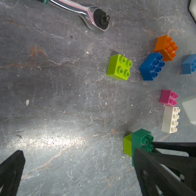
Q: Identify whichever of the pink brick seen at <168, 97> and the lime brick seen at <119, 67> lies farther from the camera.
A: the pink brick
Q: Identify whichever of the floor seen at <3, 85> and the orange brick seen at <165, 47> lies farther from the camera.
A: the orange brick
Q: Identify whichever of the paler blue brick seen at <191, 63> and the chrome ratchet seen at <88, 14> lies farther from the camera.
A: the paler blue brick
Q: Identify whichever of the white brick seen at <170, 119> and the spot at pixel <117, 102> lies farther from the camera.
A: the white brick seen at <170, 119>
